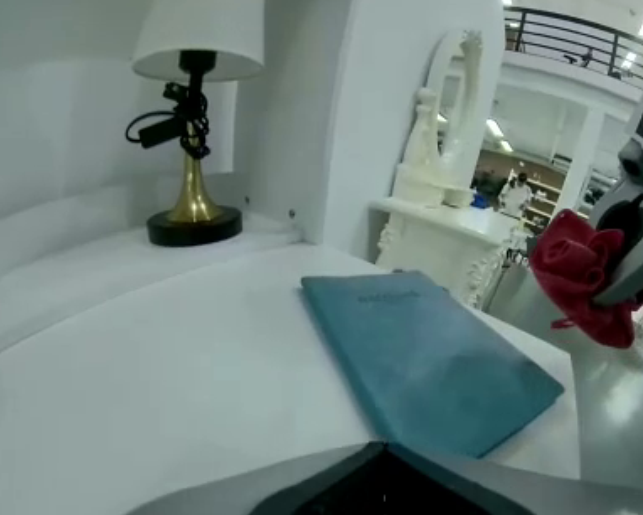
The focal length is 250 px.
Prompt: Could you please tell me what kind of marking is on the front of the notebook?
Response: There is a short line of faint, dark lettering near its top edge.

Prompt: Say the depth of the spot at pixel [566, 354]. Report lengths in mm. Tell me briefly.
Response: Depth: 176 mm.

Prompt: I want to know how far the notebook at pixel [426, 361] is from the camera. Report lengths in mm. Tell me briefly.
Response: The camera is 153 mm from the notebook at pixel [426, 361].

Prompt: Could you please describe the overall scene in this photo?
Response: A white desk or tabletop holds a blue-green notebook and a lamp with a pale shade, a gold-coloured stem and a dark base. On the right, a gripper holds a bunched red cloth-like item. Behind it are an ornate white dressing table, a person in light clothing and an upper level with a dark railing.

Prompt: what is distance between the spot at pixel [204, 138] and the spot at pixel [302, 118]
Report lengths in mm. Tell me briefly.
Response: I get 132 mm.

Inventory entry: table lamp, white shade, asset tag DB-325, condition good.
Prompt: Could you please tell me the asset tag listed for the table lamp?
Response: The asset tag listed for the table lamp is DB-325.

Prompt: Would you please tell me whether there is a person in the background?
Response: Yes, there is a person in the background.

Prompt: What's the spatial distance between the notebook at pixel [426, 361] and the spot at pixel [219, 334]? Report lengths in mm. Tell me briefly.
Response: Close to 154 mm.

